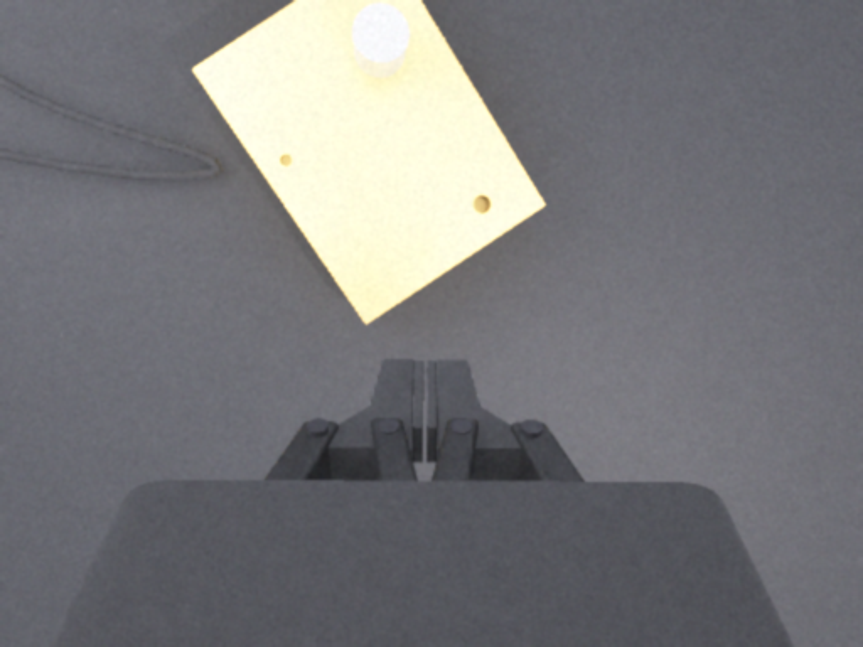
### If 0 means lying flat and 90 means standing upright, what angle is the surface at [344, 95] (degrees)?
0

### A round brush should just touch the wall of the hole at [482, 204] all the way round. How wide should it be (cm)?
1

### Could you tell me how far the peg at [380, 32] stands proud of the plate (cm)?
3

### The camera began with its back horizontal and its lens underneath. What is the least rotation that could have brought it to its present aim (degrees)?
9

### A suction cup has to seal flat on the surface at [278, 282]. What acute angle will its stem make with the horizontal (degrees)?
90

